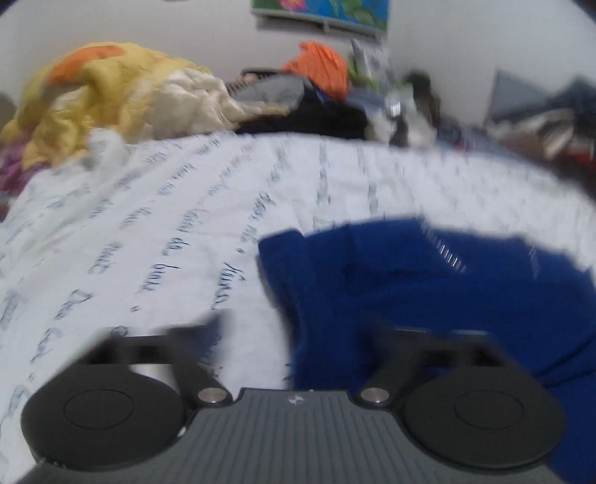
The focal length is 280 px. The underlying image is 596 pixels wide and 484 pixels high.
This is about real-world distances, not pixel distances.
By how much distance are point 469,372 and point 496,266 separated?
263 millimetres

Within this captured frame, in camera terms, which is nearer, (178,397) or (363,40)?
(178,397)

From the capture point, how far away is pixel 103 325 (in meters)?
0.172

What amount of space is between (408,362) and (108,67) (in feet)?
2.458

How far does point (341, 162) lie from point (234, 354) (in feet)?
1.152

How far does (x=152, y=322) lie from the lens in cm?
18.3

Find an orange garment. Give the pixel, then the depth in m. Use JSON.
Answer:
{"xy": [320, 66], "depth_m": 1.111}

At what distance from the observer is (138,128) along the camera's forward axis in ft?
1.585

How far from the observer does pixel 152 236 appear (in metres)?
0.257

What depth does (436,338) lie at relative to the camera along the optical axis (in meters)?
0.088

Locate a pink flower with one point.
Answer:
(290, 3)

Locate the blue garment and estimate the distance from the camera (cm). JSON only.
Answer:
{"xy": [428, 291], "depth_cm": 21.9}

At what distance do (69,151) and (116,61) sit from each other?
0.260m

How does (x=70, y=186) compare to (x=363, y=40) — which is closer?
(x=70, y=186)

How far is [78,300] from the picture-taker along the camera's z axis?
0.184 metres

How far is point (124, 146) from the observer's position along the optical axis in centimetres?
40.2

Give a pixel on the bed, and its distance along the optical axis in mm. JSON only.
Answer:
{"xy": [194, 209], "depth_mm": 299}

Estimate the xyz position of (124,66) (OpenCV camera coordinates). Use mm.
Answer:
(-420, -455, 477)

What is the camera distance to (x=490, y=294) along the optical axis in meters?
0.219

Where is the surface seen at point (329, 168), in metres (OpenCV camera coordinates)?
(0.054, -0.123, 0.405)

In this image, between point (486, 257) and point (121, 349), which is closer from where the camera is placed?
point (121, 349)
